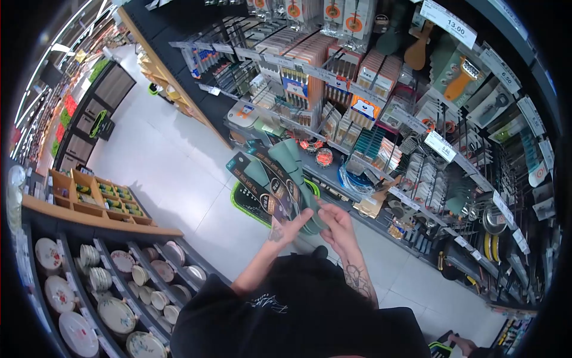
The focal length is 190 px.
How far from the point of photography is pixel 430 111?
17.36 inches

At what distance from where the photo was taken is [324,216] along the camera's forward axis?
1.293ft

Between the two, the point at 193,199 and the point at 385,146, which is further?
the point at 193,199

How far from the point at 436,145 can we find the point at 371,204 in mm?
990

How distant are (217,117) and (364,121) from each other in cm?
108.8

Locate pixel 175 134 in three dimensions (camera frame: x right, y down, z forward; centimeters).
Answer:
(-125.5, -52.9, 174.9)

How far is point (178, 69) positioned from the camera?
0.77 m

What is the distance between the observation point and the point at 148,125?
6.159ft

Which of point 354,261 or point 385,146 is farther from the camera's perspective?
point 385,146

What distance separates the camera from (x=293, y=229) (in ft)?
1.21

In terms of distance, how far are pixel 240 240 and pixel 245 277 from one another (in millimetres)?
1174

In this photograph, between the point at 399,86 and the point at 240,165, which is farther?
the point at 399,86

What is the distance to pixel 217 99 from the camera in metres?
1.14

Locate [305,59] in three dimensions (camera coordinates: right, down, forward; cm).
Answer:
(5.8, -38.5, 48.7)

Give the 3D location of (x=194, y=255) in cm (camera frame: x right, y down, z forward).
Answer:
(-81.1, 64.3, 138.3)

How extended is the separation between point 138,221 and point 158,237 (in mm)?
353

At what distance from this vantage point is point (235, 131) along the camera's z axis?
4.519ft

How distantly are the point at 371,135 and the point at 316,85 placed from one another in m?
0.34

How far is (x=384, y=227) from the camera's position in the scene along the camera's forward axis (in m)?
1.28

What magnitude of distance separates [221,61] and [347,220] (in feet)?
3.72

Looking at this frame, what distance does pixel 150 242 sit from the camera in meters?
1.08

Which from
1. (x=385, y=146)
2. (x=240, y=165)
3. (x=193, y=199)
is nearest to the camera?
(x=240, y=165)

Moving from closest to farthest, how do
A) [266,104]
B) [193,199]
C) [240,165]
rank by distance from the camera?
[240,165] → [266,104] → [193,199]
